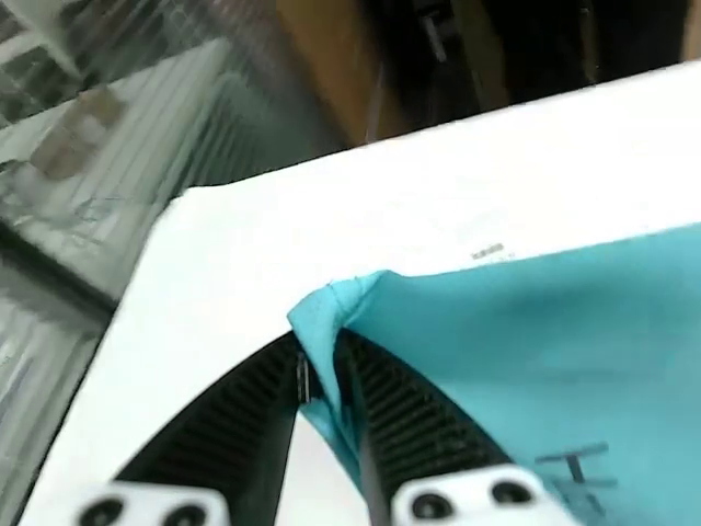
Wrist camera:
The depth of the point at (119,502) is 7.2 centimetres.
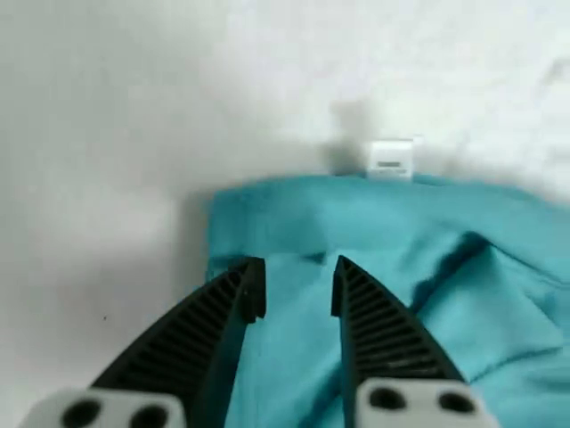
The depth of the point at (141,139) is 13.9 centimetres.
